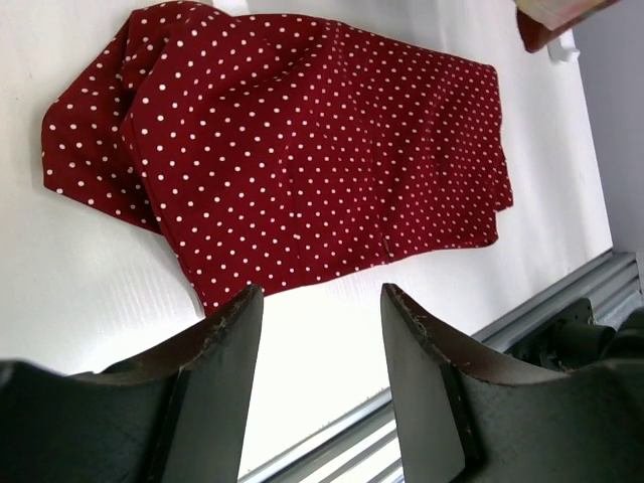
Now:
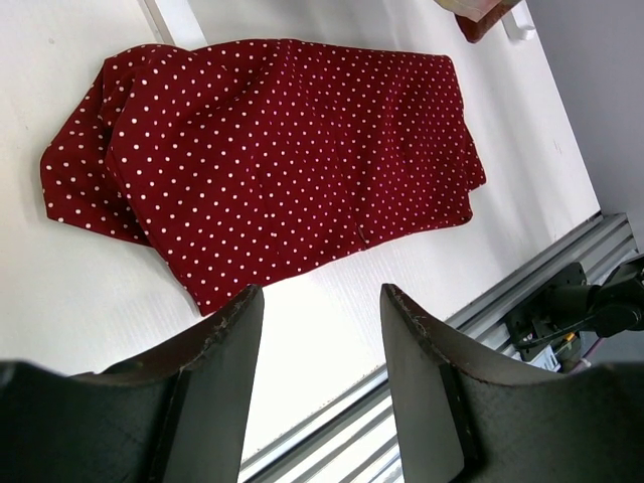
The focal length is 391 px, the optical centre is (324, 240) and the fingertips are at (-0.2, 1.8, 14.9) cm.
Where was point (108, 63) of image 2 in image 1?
[135, 16]
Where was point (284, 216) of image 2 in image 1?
[310, 218]
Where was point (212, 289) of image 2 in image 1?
[223, 289]
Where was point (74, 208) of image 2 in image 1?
[77, 179]
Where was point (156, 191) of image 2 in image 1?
[176, 173]
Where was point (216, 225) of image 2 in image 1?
[237, 220]
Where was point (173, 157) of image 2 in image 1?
[199, 135]
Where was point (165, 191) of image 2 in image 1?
[186, 174]
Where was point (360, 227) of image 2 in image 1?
[386, 239]
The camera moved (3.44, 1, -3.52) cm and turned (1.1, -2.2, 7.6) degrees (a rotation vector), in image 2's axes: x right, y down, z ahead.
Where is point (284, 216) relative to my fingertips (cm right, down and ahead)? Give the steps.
Match in image 1: (310, 218)
Lens distortion: small
With the camera's turn undone = (310, 218) rotated by (-1.1, 2.2, -7.6) degrees = (323, 227)
Shift in x = 323 - 284 = 39 px
Pixels from centre = 323 - 324 = -1 px
Depth = (focal length * move right - pixels from centre * move ahead) / shift = (391 * 3.44 - (-1) * (-3.52)) / 39 = (1345.04 - 3.52) / 39 = 1341.52 / 39 = 34.4 cm
Right of the camera = (x - centre x) * depth / focal length = (284 - 324) * 34.4 / 391 = -3.5 cm
Down from the camera = (y - centre y) * depth / focal length = (216 - 240) * 34.4 / 391 = -2.1 cm
Offset = (right, down, depth) - fingertips = (-3.5, -2.1, 34.4) - (-0.2, 1.8, 14.9) = (-3.3, -3.9, 19.5) cm
Between the fingers? no
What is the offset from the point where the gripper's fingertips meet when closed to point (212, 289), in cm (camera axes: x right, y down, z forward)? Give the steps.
Match in image 1: (223, 289)
Lens distortion: small
With the camera's turn undone = (223, 289) rotated by (-1.1, 2.2, -7.6) degrees = (246, 308)
Shift in x = 246 - 212 = 34 px
Pixels from centre = 246 - 324 = -78 px
Depth = (focal length * move right - pixels from centre * move ahead) / shift = (391 * 3.44 - (-78) * (-3.52)) / 34 = (1345.04 - 274.56) / 34 = 1070.48 / 34 = 31.5 cm
Right of the camera = (x - centre x) * depth / focal length = (212 - 324) * 31.5 / 391 = -9.0 cm
Down from the camera = (y - centre y) * depth / focal length = (289 - 240) * 31.5 / 391 = 3.9 cm
Offset = (right, down, depth) - fingertips = (-9.0, 3.9, 31.5) - (-0.2, 1.8, 14.9) = (-8.8, 2.1, 16.6) cm
Between the fingers? no
